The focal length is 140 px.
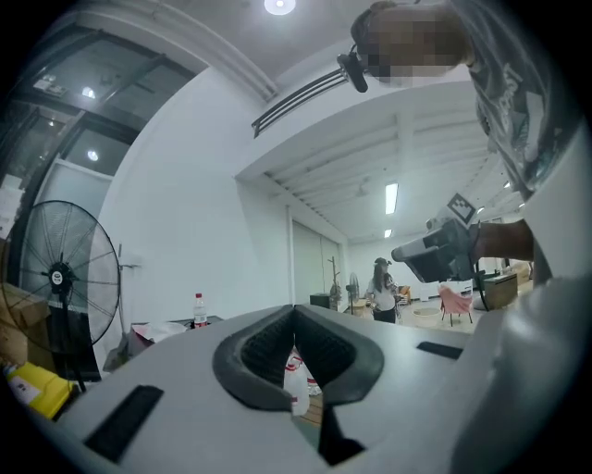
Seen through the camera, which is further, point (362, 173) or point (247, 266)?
point (362, 173)

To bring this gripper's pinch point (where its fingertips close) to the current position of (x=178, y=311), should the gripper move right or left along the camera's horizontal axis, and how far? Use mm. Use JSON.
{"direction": "left", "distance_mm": 946}

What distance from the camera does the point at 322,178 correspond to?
207.8cm

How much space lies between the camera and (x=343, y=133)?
50.97 inches

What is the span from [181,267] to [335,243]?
4672 millimetres

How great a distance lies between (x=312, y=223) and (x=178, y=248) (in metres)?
2.78

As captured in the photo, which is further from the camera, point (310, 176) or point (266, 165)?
point (310, 176)

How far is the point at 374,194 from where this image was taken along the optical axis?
8.035 feet

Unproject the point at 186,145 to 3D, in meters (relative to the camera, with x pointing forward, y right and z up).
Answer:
(1.093, -1.121, 0.967)

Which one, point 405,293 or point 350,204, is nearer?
point 350,204

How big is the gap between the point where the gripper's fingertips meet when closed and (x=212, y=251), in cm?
139.1

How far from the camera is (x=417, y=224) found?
3.77m

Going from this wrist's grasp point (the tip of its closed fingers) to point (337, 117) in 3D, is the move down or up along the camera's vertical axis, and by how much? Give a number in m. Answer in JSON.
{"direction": "up", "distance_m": 1.076}

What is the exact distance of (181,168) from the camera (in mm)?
1060

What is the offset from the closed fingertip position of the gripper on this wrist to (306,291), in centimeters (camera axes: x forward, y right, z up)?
(270.0, 27.4, -107.1)

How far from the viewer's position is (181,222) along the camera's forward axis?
3.408 feet

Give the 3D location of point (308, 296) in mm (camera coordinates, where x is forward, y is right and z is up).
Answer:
(2844, 328, -1266)

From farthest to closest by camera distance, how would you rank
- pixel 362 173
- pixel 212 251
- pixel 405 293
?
pixel 405 293 → pixel 362 173 → pixel 212 251

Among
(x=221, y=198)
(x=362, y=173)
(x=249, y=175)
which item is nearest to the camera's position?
(x=221, y=198)

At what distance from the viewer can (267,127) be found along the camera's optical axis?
1.81m

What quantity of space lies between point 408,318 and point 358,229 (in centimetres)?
307.6

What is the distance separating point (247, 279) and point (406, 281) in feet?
17.69

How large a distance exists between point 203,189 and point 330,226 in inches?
139.61

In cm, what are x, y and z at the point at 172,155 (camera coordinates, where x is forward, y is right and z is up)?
(97.6, -116.1, 78.8)

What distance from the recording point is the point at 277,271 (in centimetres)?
197.8

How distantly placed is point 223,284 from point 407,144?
2557 millimetres

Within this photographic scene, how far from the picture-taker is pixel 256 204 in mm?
1865
